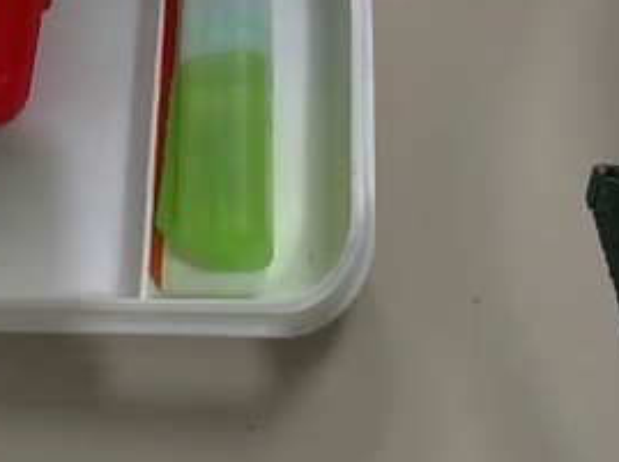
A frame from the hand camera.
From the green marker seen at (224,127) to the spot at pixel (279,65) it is 3 cm.
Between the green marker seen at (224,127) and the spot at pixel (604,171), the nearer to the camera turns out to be the spot at pixel (604,171).
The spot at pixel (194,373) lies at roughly 16 cm from the camera.
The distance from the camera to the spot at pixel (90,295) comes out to 15 cm.
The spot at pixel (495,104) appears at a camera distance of 17 cm.
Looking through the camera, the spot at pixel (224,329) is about 15 cm away.
